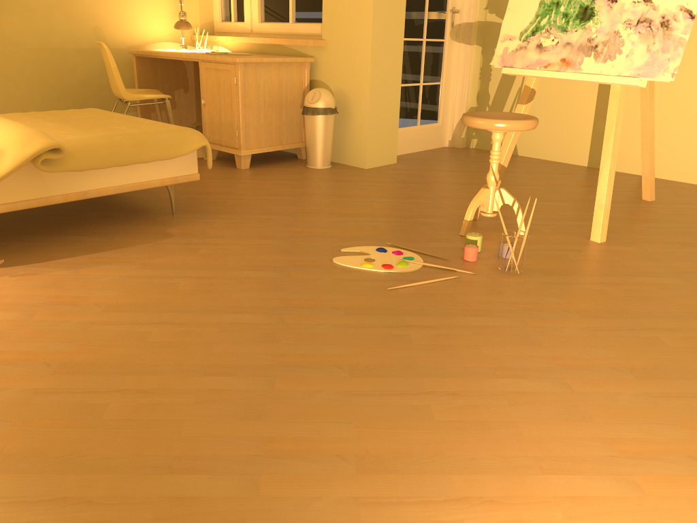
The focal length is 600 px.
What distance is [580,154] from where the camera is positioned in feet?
15.1

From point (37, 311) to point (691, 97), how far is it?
406cm

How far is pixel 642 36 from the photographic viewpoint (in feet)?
8.56

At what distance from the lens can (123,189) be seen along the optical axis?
2743mm

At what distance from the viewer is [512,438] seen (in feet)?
4.64

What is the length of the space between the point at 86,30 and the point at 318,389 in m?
4.07

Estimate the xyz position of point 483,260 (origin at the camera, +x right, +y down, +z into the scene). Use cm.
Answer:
(57, 0, 255)

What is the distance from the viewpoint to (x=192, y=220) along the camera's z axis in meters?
2.96

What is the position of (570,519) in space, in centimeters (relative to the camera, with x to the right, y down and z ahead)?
(43, 50, 118)

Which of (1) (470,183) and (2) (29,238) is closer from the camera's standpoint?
(2) (29,238)

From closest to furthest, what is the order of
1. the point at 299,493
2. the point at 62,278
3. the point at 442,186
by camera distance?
1. the point at 299,493
2. the point at 62,278
3. the point at 442,186

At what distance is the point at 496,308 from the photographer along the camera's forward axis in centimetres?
210

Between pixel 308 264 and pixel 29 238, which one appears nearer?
pixel 308 264

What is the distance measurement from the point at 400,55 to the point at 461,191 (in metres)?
1.16

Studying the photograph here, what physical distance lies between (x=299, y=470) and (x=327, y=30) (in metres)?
3.55

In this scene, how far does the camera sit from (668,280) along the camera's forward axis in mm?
2404

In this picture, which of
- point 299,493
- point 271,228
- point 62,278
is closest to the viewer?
point 299,493

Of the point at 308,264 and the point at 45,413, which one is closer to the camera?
the point at 45,413

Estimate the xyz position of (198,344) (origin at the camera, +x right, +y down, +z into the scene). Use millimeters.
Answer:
(-445, 247, 1789)

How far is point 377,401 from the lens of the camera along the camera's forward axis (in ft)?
5.05

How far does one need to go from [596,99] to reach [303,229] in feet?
9.03

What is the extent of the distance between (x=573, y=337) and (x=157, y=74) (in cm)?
411

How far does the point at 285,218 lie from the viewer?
304cm
